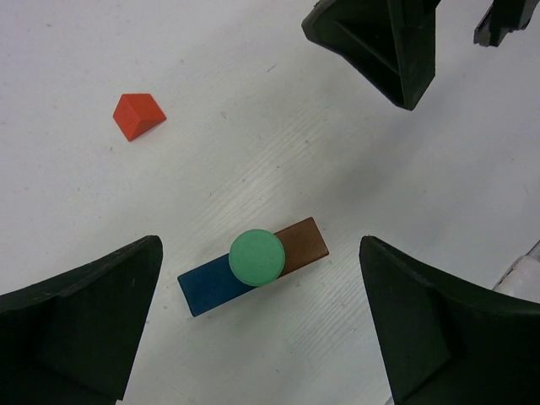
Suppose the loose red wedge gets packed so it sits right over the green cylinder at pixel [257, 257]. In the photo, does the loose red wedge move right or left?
right
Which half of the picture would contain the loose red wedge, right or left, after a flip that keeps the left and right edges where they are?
left
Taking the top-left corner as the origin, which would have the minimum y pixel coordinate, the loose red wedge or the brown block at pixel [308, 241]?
the loose red wedge
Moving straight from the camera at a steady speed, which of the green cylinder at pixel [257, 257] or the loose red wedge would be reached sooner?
the green cylinder
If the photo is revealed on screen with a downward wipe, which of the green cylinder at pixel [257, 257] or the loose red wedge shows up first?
the loose red wedge
